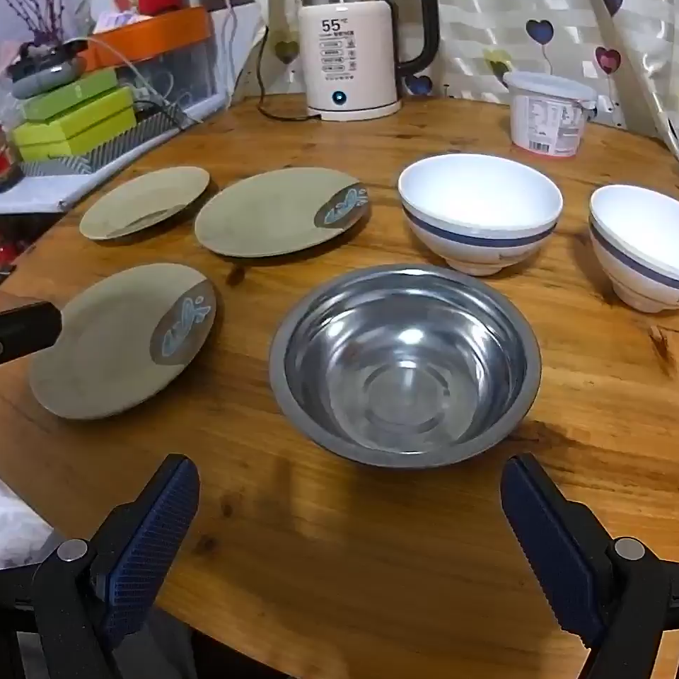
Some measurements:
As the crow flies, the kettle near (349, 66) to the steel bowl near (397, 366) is 47.4 cm.
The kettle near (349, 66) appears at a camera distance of 51.1 cm.
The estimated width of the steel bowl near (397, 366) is 12.7 cm.
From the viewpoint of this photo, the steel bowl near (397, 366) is 24.3 cm away.
